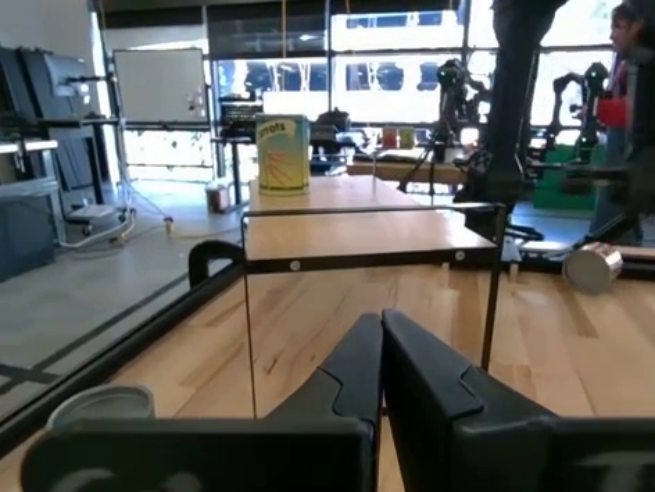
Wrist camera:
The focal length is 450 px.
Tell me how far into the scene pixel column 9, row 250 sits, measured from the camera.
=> 3.1 m.
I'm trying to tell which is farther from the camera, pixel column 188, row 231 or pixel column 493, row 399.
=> Pixel column 188, row 231.
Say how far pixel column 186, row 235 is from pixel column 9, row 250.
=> 1.3 m.
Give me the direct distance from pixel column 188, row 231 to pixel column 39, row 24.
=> 2.4 m.
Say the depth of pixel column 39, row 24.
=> 4.2 m.
